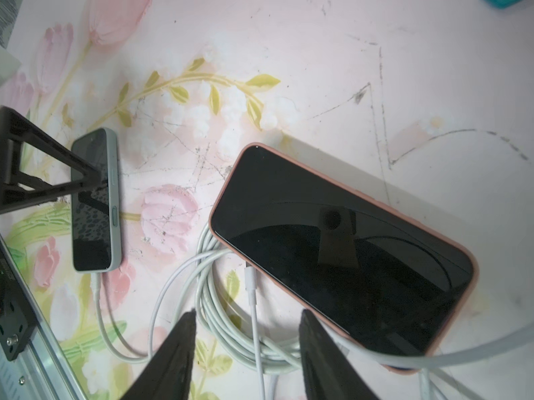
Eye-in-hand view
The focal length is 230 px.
**Question:** Please say if the phone at pixel x=97, y=247 is on the left or right of the tool. Tell me briefly.
**Answer:** Left, as far as I can tell.

